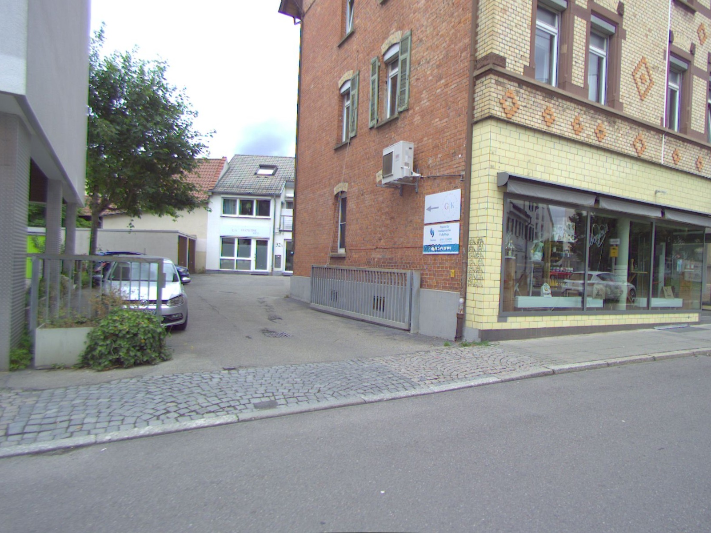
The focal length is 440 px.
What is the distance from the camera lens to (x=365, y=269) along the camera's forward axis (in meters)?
11.8

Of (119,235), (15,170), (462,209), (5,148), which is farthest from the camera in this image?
(119,235)

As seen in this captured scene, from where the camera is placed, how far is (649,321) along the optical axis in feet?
35.1

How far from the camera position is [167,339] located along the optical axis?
791cm

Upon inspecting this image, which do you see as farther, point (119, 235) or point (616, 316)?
point (119, 235)

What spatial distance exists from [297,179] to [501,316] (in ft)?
35.3

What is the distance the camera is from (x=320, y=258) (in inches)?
582

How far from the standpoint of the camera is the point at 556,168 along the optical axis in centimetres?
892

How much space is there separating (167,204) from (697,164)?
1947 cm

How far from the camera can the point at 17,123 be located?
5.99m

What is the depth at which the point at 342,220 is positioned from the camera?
44.1ft

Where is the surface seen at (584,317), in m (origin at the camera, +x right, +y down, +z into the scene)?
(5.05, 1.08, 9.48)

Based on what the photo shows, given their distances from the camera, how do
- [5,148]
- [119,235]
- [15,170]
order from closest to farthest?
[5,148] < [15,170] < [119,235]

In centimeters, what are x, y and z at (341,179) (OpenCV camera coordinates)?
(-42, -255, 1341)

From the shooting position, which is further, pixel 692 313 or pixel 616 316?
pixel 692 313

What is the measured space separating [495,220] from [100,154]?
52.6ft

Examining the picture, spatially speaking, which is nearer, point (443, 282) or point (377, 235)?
point (443, 282)

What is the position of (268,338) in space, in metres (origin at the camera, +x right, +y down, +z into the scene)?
(-1.68, 1.33, 8.51)

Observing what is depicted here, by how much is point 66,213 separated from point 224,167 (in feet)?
62.4

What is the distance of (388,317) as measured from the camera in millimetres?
10362

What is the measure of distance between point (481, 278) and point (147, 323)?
5588mm

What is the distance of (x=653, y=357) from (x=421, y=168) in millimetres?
5717

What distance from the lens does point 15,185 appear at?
5995mm
